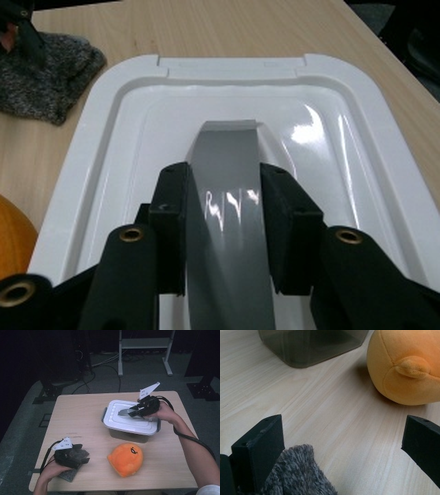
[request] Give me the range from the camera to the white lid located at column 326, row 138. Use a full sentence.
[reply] The camera sees the white lid located at column 326, row 138 at a depth of 17 cm.
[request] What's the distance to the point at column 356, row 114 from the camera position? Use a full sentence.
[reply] The depth of the point at column 356, row 114 is 18 cm.
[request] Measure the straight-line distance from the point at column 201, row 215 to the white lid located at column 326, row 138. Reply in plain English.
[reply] Straight-line distance, the point at column 201, row 215 to the white lid located at column 326, row 138: 11 cm.
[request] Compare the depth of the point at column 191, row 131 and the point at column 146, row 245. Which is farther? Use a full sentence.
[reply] For the point at column 191, row 131 versus the point at column 146, row 245, the deeper object is the point at column 191, row 131.
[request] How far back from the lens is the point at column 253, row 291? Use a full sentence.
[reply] In this image, the depth of the point at column 253, row 291 is roughly 8 cm.
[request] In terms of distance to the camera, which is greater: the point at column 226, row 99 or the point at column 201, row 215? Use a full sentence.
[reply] Of the point at column 226, row 99 and the point at column 201, row 215, the more distant from the viewpoint is the point at column 226, row 99.
